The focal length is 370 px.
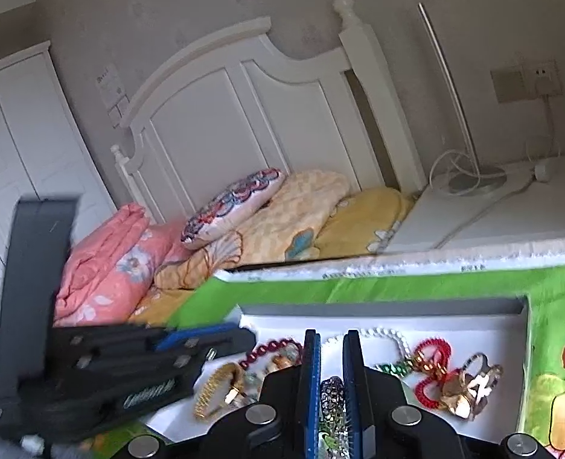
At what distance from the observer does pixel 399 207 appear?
0.923 metres

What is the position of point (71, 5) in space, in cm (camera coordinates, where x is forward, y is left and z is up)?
(163.1, 127.5, 131.2)

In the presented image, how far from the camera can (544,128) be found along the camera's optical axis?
2.428 feet

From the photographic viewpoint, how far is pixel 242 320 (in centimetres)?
39.4

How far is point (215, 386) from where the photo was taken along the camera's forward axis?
31.4 centimetres

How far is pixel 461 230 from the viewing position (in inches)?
26.12

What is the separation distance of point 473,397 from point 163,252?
4.081 feet

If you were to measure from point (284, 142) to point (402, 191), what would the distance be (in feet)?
1.398

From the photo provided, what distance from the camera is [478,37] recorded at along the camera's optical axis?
0.737 metres

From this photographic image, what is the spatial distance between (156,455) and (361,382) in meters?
0.053

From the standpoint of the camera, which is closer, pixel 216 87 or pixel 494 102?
pixel 494 102

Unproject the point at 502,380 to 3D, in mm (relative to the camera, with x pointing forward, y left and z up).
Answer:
(194, -139, -96)

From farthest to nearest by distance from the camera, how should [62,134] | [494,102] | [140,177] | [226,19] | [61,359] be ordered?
[62,134], [140,177], [226,19], [494,102], [61,359]

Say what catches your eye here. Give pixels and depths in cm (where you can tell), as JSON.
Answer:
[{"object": "pink blanket", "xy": [108, 257], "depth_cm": 114.5}, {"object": "sparkly silver hairpin", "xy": [332, 432]}]

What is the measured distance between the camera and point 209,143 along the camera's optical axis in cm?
142.6

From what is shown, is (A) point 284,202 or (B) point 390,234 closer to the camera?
(B) point 390,234

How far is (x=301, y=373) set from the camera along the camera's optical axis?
0.096 m

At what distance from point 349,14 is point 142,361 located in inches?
37.74
